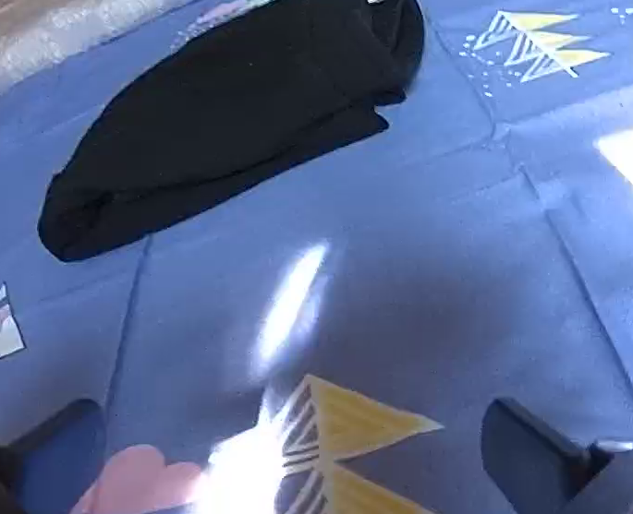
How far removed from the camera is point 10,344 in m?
0.399

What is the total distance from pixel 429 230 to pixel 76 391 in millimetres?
198

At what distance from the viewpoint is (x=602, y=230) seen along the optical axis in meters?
0.277

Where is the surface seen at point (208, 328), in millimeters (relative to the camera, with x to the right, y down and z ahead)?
(-53, 35, 334)

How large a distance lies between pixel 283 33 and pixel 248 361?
254mm

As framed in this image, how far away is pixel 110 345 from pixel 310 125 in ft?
0.583

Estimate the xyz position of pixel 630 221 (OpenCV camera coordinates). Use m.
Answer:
(0.135, -0.014, 0.273)

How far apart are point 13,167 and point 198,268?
14.68 inches

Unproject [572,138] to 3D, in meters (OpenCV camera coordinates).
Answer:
(0.133, -0.061, 0.334)

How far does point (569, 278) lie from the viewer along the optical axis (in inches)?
10.42

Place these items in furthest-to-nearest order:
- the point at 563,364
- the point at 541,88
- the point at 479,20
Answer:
1. the point at 479,20
2. the point at 541,88
3. the point at 563,364

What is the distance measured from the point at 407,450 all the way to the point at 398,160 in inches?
7.63

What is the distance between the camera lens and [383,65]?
0.408 metres

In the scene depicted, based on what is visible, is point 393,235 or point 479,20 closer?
point 393,235

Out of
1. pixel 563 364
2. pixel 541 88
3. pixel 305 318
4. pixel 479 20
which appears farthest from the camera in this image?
pixel 479 20

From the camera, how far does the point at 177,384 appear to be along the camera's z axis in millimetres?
311

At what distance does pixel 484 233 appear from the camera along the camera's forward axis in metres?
0.307

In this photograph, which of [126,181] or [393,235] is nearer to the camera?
[393,235]

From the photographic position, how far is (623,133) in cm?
32.1

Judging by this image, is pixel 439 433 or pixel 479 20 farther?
pixel 479 20

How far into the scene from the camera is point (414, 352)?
0.269 m

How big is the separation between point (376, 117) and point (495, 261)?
0.518 ft

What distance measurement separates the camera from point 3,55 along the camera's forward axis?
880 millimetres
